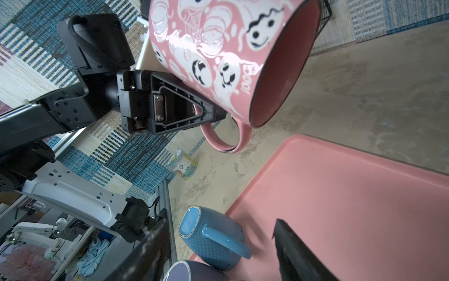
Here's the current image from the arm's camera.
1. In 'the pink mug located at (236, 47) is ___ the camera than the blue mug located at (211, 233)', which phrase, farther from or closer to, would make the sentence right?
closer to
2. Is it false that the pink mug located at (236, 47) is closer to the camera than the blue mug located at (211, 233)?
no
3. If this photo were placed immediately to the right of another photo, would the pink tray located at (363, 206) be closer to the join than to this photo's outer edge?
no
